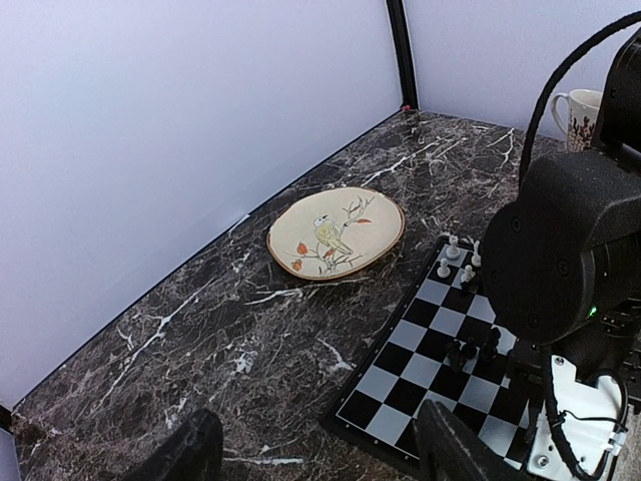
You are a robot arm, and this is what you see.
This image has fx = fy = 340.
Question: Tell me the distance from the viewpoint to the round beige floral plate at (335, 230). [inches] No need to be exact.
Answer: Roughly 20 in from the viewpoint.

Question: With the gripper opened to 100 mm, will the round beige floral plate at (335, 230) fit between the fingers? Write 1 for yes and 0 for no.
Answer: 0

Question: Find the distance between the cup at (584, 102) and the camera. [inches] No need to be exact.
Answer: I'd estimate 17 in.

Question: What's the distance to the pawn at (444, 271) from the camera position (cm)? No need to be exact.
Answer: That's 39 cm.

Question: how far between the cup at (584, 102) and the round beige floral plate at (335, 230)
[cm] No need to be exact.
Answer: About 49 cm apart.

